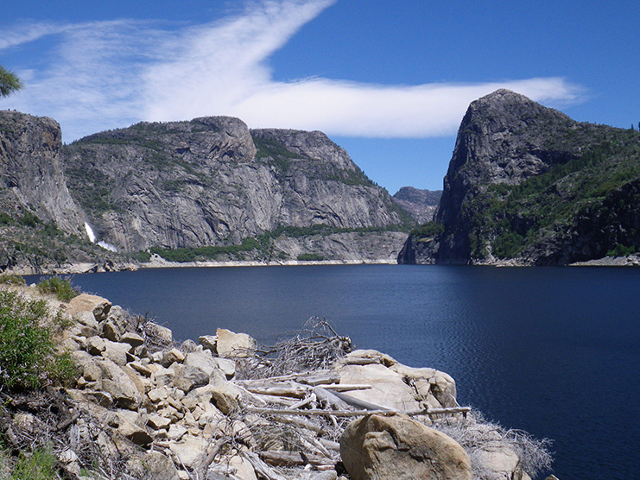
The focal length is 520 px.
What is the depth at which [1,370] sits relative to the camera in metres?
6.19

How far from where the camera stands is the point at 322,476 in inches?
311

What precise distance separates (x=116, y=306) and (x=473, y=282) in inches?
2928

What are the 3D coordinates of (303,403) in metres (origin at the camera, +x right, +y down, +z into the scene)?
(-0.32, 3.08, 9.75)

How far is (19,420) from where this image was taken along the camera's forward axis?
598cm

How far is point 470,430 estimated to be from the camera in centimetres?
1001

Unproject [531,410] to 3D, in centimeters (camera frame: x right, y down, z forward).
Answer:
(715, 581, 1830)

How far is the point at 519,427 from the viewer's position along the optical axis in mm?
16502

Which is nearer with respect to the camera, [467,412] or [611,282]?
[467,412]

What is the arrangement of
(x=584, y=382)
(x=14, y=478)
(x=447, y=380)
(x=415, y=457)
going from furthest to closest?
(x=584, y=382)
(x=447, y=380)
(x=415, y=457)
(x=14, y=478)

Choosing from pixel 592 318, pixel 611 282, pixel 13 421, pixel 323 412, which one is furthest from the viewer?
pixel 611 282

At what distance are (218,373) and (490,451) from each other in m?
5.34

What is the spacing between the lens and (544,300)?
52050 mm

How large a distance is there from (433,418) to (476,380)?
1183cm

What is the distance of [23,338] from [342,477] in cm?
503

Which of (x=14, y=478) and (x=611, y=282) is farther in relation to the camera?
(x=611, y=282)

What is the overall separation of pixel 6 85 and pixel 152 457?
7975 millimetres

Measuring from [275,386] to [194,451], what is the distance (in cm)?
356

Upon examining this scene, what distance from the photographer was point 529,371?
23.8 m

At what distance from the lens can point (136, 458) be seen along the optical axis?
249 inches

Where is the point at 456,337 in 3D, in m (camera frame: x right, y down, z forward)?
(8.19, 5.94, 32.18)

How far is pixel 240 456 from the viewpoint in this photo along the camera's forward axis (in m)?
7.86

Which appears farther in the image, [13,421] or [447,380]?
[447,380]
